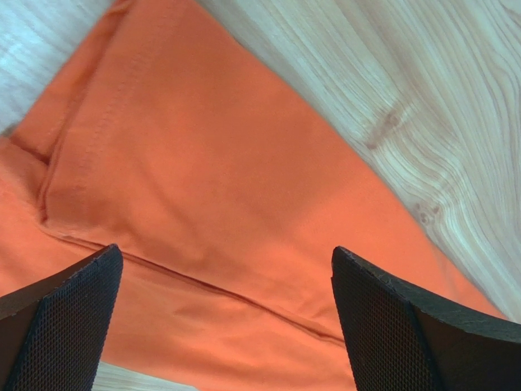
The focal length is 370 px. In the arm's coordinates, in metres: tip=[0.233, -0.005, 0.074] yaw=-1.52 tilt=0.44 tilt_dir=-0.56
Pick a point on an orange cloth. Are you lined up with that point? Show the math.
Orange cloth: pixel (171, 159)
Spot straight below the gripper: (195, 180)
Error right in the image ≈ -0.012 m
Error up in the image ≈ 0.015 m
Image right, in the arm's axes = (cos(yaw), sin(yaw)) = (cos(-1.52), sin(-1.52)) = (0.051, -0.999)
Image up, in the arm's axes = (-sin(yaw), cos(yaw)) = (0.999, 0.051)
Move = error right × image right + error up × image up = -0.012 × (0.051, -0.999) + 0.015 × (0.999, 0.051) = (0.014, 0.013) m
Goal = tip + move = (0.233, -0.005) + (0.014, 0.013) = (0.247, 0.008) m
Distance to move = √(0.014² + 0.013²) = 0.019 m
Lined up (within 0.02 m)? 0.019 < 0.02, so yes
